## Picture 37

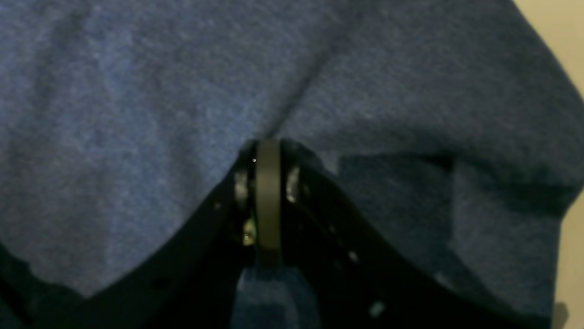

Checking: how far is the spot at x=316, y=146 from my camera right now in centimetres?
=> approximately 13.4 cm
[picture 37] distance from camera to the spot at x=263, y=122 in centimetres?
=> approximately 13.3 cm
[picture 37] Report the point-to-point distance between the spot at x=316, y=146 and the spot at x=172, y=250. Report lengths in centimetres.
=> approximately 8.3 cm
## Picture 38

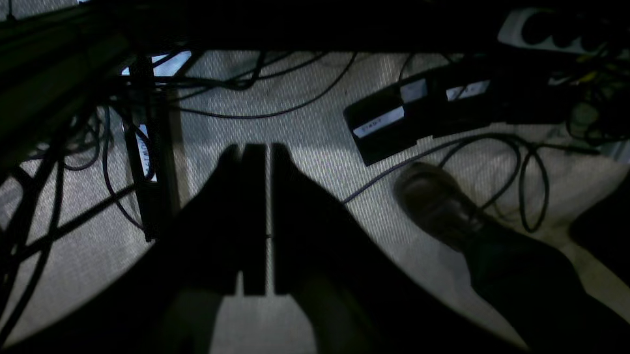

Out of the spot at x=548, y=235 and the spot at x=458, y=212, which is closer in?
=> the spot at x=458, y=212
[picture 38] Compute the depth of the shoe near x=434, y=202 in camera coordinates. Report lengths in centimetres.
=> approximately 48.2 cm
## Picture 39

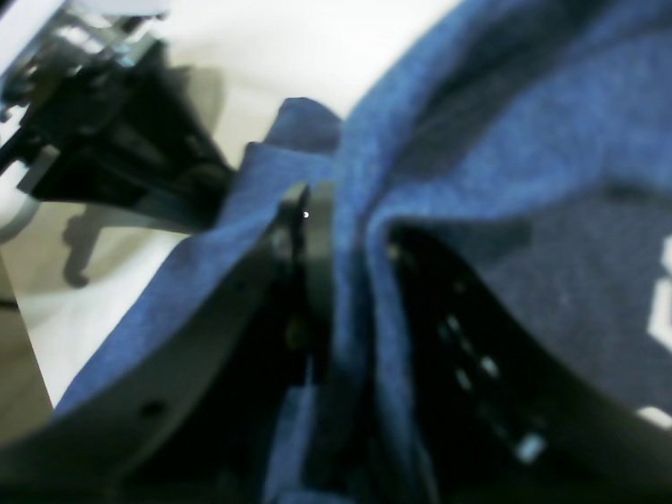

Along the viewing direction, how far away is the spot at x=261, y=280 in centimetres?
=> approximately 8.5 cm
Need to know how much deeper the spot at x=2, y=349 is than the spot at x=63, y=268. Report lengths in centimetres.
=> approximately 84.7 cm
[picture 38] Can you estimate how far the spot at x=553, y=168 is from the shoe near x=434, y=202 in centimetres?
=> approximately 20.4 cm
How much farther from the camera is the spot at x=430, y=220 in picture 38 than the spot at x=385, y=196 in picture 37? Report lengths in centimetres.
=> 35.5 cm
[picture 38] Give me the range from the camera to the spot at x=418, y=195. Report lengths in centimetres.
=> approximately 48.4 cm
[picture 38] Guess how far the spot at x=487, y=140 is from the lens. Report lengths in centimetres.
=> approximately 51.1 cm
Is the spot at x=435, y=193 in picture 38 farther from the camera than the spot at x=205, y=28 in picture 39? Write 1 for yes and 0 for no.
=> 1
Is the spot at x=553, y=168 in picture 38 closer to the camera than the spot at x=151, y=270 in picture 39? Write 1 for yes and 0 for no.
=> 0
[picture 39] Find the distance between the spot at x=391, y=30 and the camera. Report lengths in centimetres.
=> approximately 22.6 cm
